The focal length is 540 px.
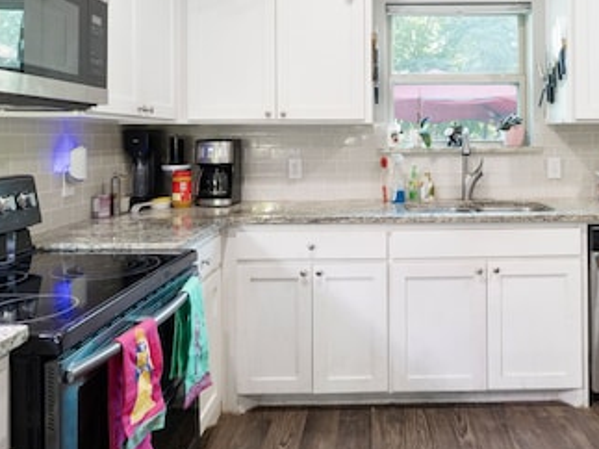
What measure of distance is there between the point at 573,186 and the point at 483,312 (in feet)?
3.60

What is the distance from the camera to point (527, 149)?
2.97 meters

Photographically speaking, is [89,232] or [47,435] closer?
[47,435]

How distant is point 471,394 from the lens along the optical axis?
8.63 feet

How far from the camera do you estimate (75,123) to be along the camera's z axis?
2.56 metres

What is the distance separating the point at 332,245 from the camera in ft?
8.44

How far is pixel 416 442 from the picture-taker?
2.35m

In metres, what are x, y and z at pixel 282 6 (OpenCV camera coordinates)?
(-0.08, -1.14, 2.75)

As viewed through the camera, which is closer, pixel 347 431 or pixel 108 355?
pixel 108 355

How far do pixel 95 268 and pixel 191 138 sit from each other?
1637 mm

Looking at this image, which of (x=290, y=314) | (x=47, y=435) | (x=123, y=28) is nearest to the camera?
(x=47, y=435)

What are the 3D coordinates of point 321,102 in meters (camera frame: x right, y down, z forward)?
(0.13, -0.65, 2.81)

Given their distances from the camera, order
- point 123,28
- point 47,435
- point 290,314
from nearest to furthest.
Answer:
1. point 47,435
2. point 123,28
3. point 290,314

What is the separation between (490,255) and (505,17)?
1544 mm

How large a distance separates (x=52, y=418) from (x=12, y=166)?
1.23m

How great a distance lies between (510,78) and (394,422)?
2019 millimetres

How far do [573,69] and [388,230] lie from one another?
4.33ft

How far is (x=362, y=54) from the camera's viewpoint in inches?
108

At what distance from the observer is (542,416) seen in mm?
2482

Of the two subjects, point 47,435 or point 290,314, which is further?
point 290,314

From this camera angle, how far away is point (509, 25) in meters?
3.02

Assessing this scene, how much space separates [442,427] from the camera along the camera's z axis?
8.06 ft

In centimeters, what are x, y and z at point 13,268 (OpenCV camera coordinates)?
(-85, 12, 182)
